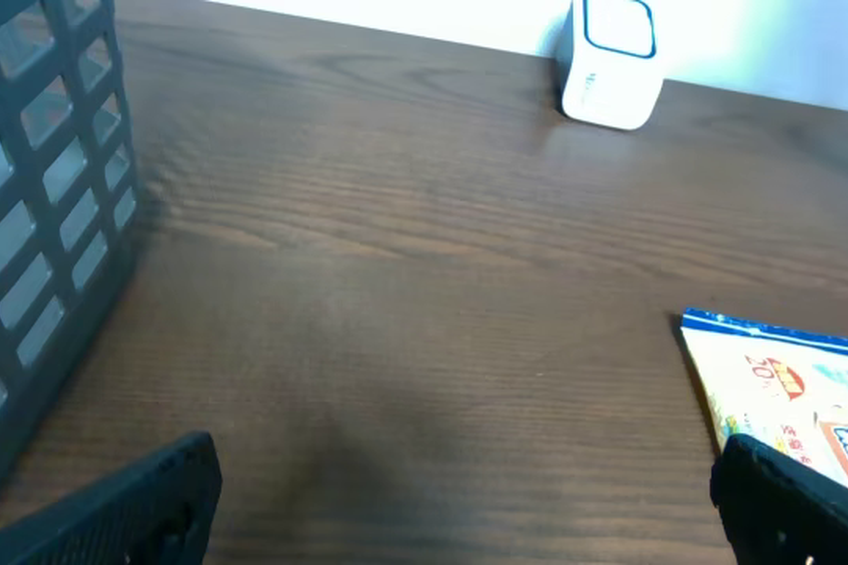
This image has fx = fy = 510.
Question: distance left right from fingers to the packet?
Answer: The TCP must translate sideways to align with the packet, by 7.4 inches right.

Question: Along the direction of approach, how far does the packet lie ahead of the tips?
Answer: Projected onto the approach axis, the distance from the fingertips to the packet comes to 6.2 inches.

